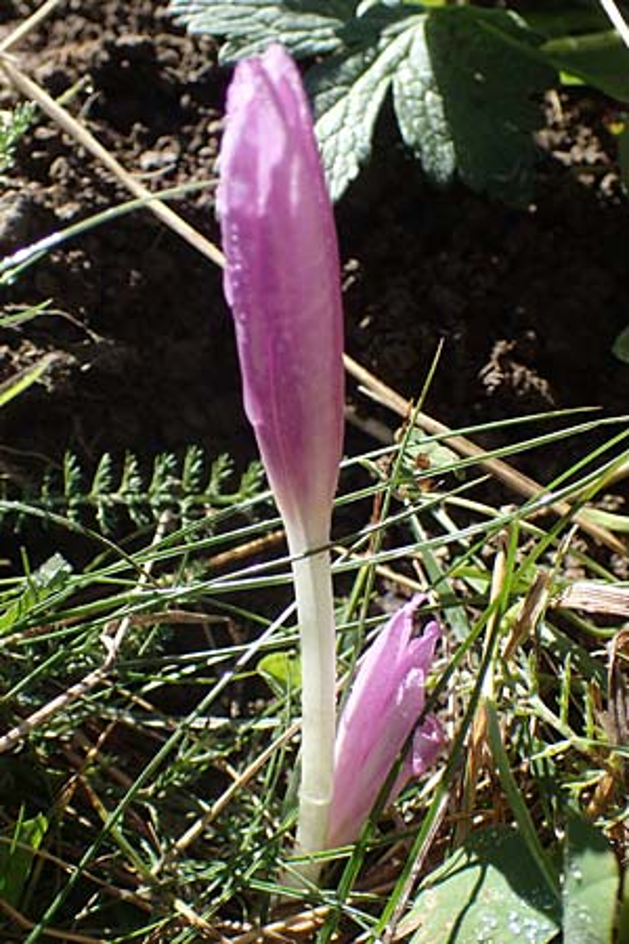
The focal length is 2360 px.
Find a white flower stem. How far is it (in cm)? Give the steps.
Position in the image: (315, 703)
Endpoints: (315, 880), (319, 552)
Size in the image = √((319 - 315)² + (880 - 552)²) = 328 px
Real size ≈ 5.6 cm
Depth = focal length · real size / size in the image = 2360 · 5.6 / 328 = 40.3 cm
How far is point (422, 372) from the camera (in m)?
0.545
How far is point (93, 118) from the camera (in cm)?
58.5
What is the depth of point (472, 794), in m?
0.428
